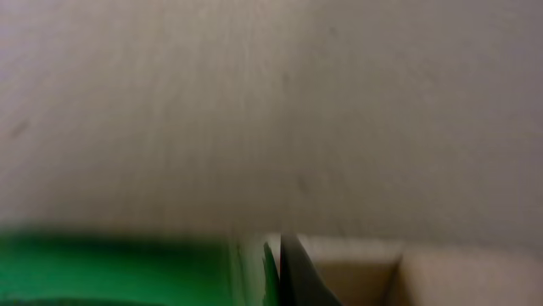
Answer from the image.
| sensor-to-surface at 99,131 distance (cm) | 12.6 |
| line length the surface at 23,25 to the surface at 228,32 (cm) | 8.0 |
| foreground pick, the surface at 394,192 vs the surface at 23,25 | surface at 23,25 |
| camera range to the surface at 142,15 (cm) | 10.8 |
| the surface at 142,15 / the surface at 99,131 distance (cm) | 5.5 |
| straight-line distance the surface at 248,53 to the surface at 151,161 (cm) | 6.9 |
